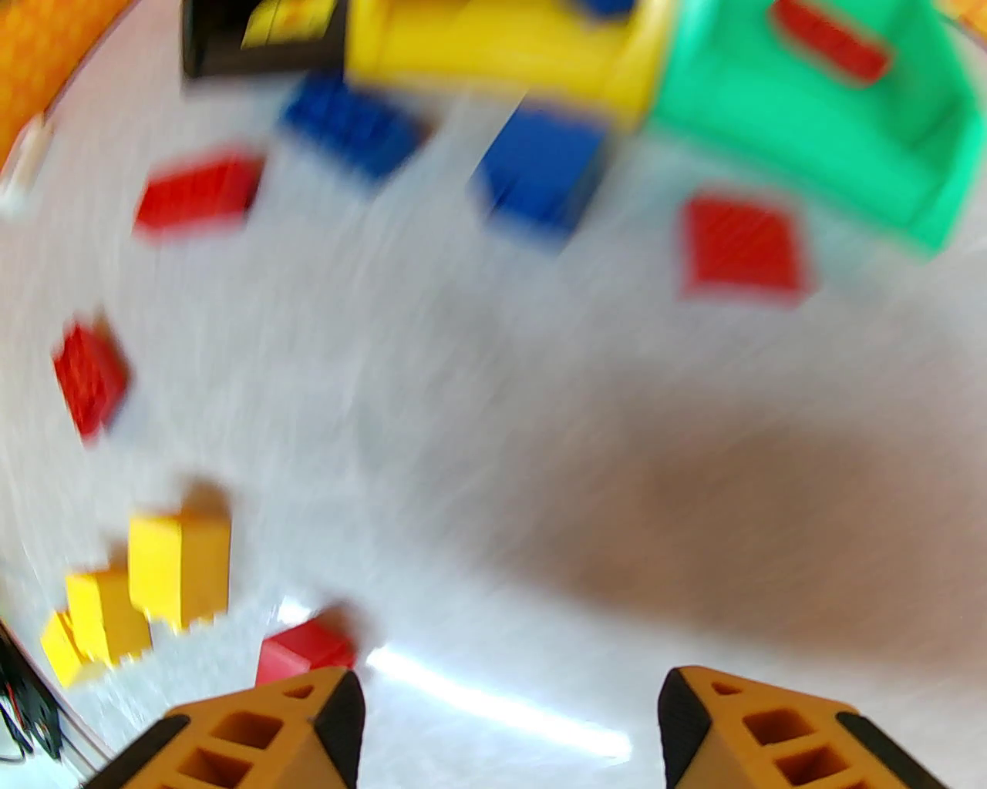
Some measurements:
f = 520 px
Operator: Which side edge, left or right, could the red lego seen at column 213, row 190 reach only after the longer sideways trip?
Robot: right
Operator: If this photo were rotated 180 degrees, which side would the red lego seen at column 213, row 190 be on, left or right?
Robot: right
